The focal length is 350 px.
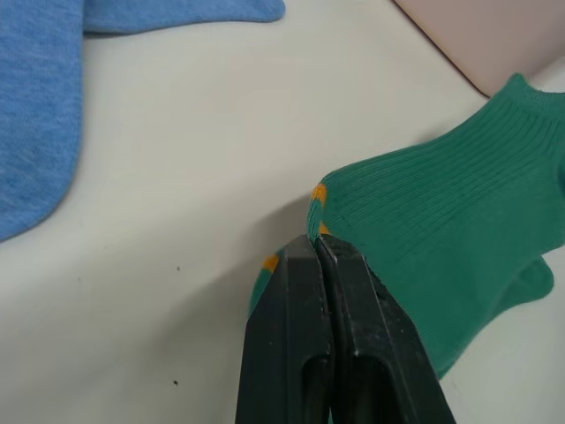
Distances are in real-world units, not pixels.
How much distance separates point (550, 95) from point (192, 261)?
0.192 metres

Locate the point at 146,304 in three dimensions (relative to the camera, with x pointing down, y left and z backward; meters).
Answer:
(0.032, 0.048, -0.119)

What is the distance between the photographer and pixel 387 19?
1.166 feet

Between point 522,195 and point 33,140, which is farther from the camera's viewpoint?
point 522,195

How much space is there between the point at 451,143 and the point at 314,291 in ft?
0.433

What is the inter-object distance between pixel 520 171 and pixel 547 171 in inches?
0.73

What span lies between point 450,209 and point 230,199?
9.9cm

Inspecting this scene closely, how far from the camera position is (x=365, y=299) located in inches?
2.58

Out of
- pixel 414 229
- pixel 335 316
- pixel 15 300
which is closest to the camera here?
pixel 335 316

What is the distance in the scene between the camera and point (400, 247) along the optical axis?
139mm

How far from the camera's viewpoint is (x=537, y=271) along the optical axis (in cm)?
19.0

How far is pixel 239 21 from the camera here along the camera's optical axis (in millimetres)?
240

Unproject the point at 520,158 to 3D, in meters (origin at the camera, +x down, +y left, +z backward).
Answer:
(-0.027, -0.118, -0.173)

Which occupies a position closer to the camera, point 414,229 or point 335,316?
point 335,316

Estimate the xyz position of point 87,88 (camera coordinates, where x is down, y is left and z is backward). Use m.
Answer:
(-0.057, 0.092, -0.158)

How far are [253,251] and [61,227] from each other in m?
0.072

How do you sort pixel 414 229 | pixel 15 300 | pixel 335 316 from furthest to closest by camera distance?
pixel 414 229
pixel 15 300
pixel 335 316

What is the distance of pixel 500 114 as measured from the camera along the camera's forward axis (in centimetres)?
17.4

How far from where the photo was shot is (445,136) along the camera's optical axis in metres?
0.167

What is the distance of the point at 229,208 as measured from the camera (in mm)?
153

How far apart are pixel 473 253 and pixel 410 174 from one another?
0.048 meters

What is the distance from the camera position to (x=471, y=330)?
148 millimetres
